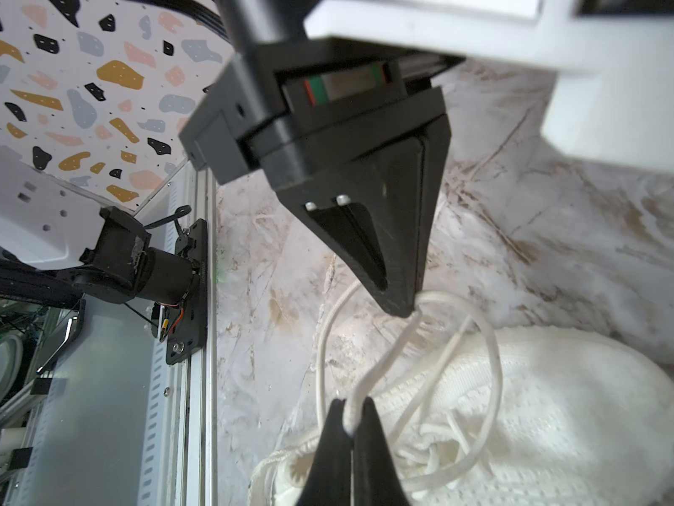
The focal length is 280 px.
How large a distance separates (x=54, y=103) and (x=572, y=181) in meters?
0.74

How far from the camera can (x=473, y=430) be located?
14.5 centimetres

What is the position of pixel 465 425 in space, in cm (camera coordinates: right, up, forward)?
(6.8, -8.5, 14.6)

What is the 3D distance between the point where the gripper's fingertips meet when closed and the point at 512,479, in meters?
0.10

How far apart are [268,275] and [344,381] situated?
15.4cm

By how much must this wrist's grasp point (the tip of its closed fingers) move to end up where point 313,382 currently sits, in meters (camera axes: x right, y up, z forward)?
(-0.027, -0.059, 0.162)

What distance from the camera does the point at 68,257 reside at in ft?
0.94

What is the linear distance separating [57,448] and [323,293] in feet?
1.83

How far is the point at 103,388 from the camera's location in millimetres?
477

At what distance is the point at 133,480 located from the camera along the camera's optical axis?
353 millimetres

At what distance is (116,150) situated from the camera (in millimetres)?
583

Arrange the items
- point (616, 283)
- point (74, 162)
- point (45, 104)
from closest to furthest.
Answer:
point (616, 283), point (45, 104), point (74, 162)

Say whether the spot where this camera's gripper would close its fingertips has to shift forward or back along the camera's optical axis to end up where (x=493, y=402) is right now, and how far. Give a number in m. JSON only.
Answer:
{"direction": "forward", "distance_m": 0.048}

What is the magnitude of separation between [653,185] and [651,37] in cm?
19.5

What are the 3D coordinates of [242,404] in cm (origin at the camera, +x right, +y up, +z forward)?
(-9.6, -14.4, 29.7)

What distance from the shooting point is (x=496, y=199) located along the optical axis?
0.21 metres

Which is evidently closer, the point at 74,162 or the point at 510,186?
the point at 510,186

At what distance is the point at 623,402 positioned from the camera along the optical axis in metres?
0.12

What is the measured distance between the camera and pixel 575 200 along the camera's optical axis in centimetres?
18.4

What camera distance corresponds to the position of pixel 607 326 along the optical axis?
6.10 inches

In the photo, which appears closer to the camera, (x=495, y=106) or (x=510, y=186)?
(x=510, y=186)

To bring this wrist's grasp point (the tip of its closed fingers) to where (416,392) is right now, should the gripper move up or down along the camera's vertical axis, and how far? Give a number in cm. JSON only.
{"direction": "down", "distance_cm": 2.7}

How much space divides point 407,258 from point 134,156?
0.68 metres

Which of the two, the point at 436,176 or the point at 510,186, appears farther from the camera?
the point at 510,186

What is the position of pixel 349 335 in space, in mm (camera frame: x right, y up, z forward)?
(11, -68, 252)

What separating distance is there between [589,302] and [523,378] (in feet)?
0.22

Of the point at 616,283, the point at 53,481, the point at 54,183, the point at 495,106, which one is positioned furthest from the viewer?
the point at 53,481
